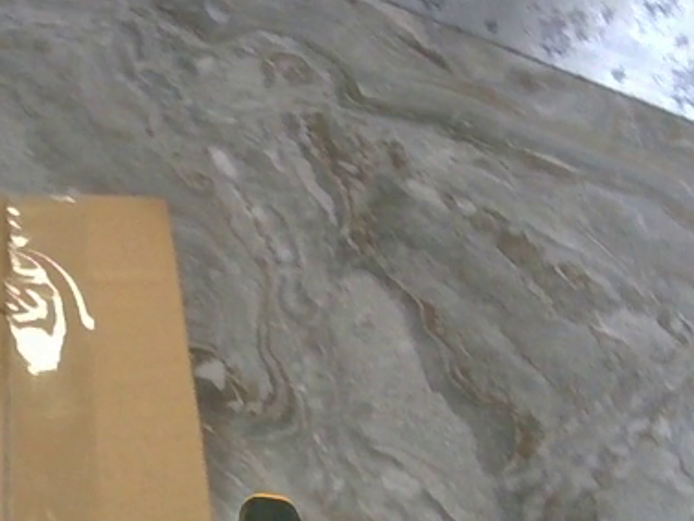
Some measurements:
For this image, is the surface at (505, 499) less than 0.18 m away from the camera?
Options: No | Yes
No
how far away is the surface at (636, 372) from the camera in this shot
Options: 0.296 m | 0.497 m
0.497 m
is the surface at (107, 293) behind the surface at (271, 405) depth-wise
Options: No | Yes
No
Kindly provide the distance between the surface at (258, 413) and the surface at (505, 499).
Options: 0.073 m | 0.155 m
0.155 m
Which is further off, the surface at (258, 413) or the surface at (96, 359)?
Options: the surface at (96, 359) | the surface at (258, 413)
the surface at (258, 413)
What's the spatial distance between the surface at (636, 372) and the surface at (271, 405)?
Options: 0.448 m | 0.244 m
0.244 m
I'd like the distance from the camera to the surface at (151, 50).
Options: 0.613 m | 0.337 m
0.613 m
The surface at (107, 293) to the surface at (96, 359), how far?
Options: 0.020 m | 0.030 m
0.030 m
